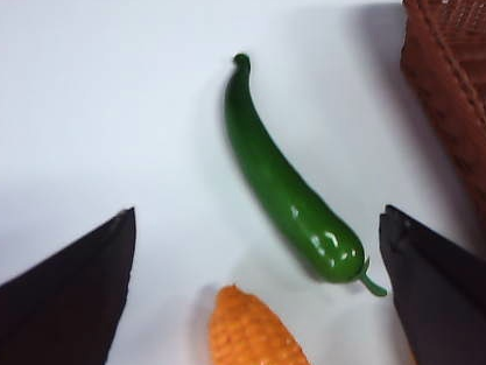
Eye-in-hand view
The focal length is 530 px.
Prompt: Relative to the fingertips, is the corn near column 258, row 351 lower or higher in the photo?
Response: In the photo, the corn near column 258, row 351 appears lower than the fingertips.

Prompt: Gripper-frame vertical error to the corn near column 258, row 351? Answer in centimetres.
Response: Shift 10 cm down.

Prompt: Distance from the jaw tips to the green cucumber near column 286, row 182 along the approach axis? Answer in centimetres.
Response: 15 cm ahead.

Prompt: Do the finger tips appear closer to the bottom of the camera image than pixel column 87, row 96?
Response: Yes.

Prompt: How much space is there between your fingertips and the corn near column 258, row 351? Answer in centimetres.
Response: approx 12 cm

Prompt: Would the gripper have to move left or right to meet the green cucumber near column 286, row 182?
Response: Easy: right.

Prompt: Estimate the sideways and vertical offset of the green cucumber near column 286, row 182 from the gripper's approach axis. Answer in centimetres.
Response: Go 1 cm right and 6 cm down.

